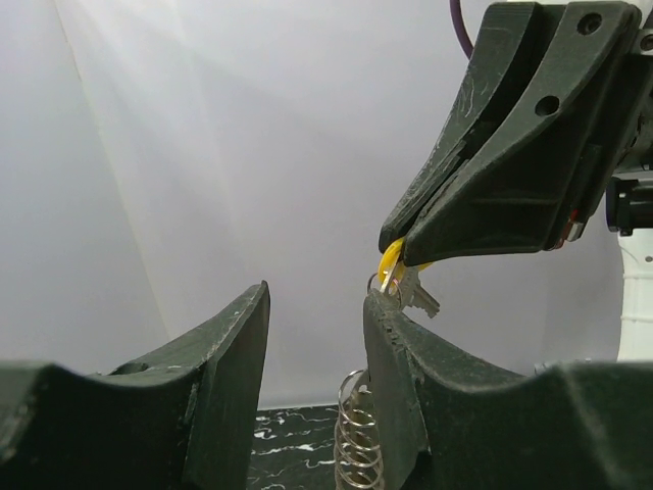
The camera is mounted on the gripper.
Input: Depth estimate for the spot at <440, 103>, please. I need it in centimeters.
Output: 62.3 centimeters
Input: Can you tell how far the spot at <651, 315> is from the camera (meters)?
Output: 0.424 meters
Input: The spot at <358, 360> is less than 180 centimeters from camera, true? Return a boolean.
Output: True
